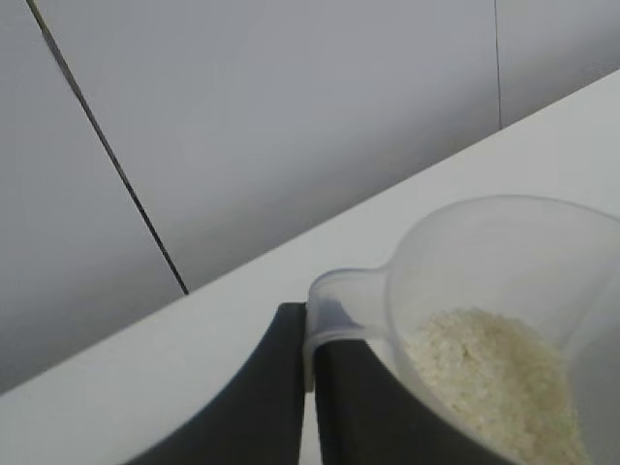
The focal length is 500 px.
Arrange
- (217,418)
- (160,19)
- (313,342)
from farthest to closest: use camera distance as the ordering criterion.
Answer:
(160,19) > (313,342) > (217,418)

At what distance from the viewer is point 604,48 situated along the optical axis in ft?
2.105

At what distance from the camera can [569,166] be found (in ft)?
1.407

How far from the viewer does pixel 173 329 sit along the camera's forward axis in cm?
39.2

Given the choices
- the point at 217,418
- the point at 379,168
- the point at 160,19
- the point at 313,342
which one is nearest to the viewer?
the point at 217,418

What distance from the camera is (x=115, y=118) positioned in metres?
0.383

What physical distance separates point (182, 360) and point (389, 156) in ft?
0.984

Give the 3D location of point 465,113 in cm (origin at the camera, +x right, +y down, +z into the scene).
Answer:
(16.9, -12.0, 56.8)

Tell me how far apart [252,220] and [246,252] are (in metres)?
0.034

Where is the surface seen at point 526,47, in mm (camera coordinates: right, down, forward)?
(240, -196, 575)

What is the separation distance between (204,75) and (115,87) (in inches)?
2.71

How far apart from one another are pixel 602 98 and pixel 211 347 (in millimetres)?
450

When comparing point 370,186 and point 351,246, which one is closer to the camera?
point 351,246

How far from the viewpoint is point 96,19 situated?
35.1 cm

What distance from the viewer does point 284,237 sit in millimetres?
512

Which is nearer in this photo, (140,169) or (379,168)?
(140,169)

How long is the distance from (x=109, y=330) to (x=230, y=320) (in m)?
0.138

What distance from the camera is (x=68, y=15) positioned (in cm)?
34.2

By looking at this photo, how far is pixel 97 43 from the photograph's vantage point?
0.357 m

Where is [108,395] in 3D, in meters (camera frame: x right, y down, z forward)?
(-0.146, 0.124, 0.356)

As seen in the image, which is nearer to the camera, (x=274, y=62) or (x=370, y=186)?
(x=274, y=62)

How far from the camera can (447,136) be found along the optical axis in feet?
1.861

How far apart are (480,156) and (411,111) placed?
3.62 inches
